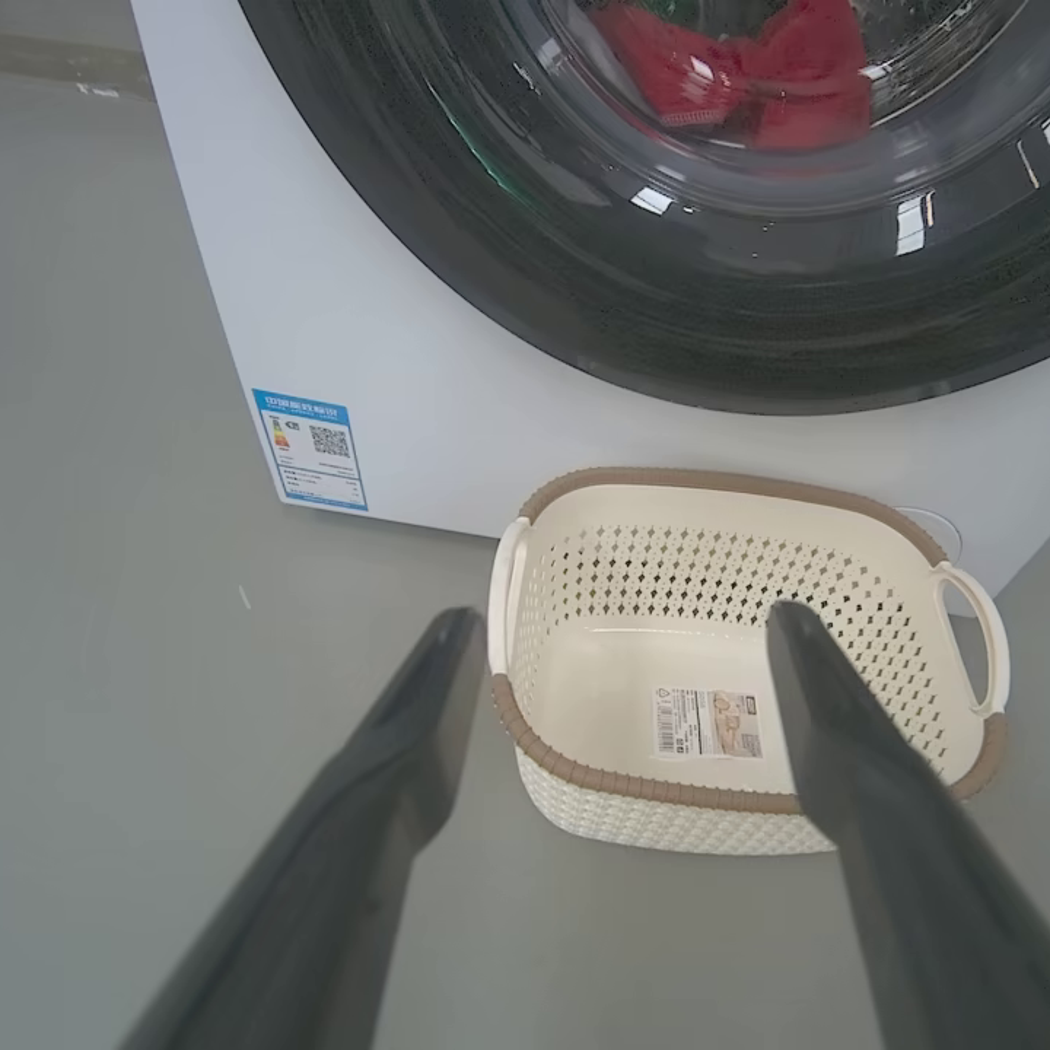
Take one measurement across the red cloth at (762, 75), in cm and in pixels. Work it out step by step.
Real size ~ 12.7 cm
Edge pixels: (631, 77), (860, 74)
Size in the image = sqrt((860 - 631)**2 + (77 - 74)**2) = 229 px
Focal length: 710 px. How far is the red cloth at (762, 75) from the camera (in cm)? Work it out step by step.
Distance from the camera = focal length * real size / size in the image = 710 * 12.7 / 229 = 39.4 cm
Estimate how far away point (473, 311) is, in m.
0.431
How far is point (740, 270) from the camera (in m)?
0.359
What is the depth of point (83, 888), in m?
0.410
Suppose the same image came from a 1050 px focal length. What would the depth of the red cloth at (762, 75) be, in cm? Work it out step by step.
Distance from the camera = focal length * real size / size in the image = 1050 * 12.7 / 229 = 58.2 cm
